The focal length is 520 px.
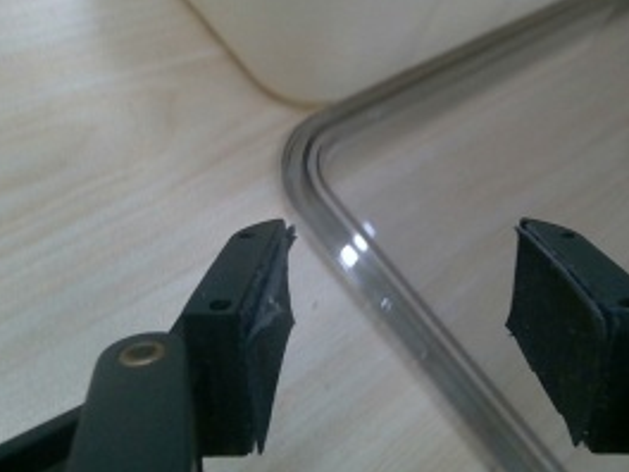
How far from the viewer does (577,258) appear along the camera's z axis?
3.20 inches

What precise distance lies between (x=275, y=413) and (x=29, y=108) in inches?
5.01

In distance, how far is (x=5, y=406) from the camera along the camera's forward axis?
136mm

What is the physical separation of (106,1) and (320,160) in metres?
0.106

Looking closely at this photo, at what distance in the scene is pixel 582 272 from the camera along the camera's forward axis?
77 millimetres

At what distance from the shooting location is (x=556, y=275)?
0.266 ft

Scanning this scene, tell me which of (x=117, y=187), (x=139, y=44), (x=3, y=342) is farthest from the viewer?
(x=139, y=44)

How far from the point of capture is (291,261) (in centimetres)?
16.7

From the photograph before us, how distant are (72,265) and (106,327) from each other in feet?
0.071

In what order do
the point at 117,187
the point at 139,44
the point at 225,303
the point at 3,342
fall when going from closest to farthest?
the point at 225,303 → the point at 3,342 → the point at 117,187 → the point at 139,44

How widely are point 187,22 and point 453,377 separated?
0.166m

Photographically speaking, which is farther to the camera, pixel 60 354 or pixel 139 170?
pixel 139 170

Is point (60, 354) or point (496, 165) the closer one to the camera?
point (60, 354)

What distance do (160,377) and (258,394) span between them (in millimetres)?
18

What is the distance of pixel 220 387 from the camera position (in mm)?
75

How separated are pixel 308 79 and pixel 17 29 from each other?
106 mm

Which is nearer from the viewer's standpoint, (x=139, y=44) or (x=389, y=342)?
(x=389, y=342)

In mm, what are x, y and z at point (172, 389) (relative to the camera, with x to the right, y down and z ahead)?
(-17, 18, 63)

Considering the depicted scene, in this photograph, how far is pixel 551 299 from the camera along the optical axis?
83mm

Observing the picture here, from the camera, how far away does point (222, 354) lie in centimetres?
7.4

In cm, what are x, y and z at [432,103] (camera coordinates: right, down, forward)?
(4.9, -5.4, 20.9)

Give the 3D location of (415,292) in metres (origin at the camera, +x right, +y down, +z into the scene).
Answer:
(0.033, 0.018, 0.169)

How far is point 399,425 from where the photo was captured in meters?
0.148
